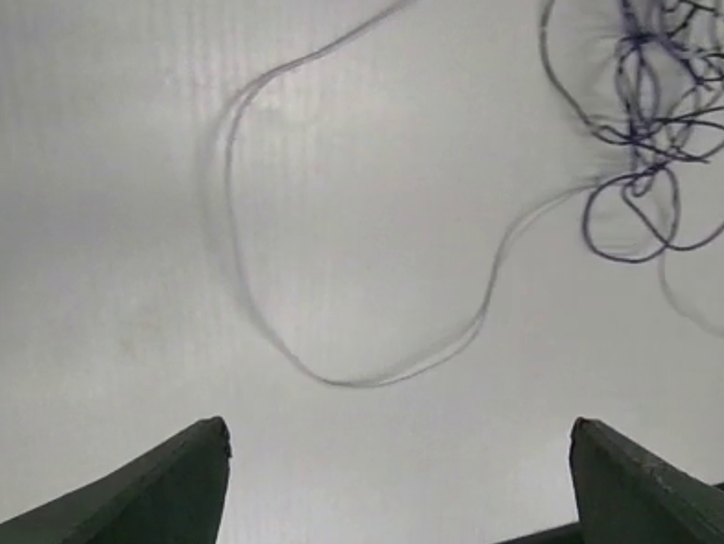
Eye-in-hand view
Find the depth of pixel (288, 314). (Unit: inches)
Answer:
around 11.3 in
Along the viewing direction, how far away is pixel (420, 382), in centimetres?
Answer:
around 32.2 cm
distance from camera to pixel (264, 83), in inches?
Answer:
around 10.2 in
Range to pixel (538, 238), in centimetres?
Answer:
around 32.4 cm
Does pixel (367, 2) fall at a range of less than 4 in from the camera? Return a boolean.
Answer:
false
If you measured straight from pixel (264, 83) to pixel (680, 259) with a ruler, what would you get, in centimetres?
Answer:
around 23.2 cm
